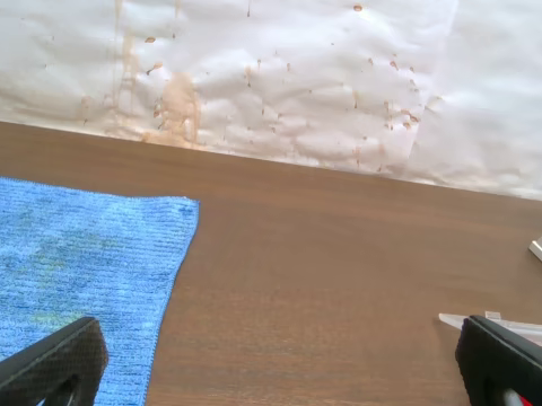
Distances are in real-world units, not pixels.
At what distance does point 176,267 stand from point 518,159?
0.614 metres

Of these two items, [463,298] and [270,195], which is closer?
[463,298]

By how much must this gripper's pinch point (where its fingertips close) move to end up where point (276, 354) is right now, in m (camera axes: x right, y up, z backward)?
(0.003, -0.085, -0.194)

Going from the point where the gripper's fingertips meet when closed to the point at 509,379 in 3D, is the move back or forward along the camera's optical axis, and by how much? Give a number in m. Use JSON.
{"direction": "back", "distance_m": 0.026}

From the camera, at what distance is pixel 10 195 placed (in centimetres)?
40.8

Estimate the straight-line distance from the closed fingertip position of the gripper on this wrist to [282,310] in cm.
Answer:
24.5

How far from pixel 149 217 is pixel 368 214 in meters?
0.293

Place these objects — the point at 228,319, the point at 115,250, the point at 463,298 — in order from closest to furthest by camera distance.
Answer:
1. the point at 228,319
2. the point at 115,250
3. the point at 463,298

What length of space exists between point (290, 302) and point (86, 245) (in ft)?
0.682

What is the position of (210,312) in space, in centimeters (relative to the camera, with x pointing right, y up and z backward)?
(-5.2, -9.5, -31.6)

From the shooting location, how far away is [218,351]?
0.934ft

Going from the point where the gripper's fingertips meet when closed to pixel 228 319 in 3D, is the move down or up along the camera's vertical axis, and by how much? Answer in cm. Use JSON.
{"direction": "down", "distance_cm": 6.4}

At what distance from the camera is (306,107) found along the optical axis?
588 mm

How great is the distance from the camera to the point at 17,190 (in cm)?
42.0

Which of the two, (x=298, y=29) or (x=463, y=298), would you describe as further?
(x=298, y=29)

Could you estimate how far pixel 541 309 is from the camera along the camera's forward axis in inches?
15.53

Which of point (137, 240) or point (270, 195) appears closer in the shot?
point (137, 240)

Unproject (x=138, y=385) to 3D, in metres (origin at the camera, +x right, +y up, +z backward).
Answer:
(-0.090, -0.124, -0.247)

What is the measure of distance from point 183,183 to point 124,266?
0.187 meters

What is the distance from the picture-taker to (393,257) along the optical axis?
43.3 centimetres

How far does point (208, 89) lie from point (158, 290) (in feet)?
1.166

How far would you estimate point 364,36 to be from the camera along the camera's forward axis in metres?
0.543

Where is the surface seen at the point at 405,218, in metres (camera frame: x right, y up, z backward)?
(0.193, -0.022, -0.523)

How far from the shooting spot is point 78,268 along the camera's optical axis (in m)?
0.332

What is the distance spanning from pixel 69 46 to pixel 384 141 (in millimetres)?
510

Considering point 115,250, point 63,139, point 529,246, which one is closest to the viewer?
point 115,250

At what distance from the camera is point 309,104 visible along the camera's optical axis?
1.921 feet
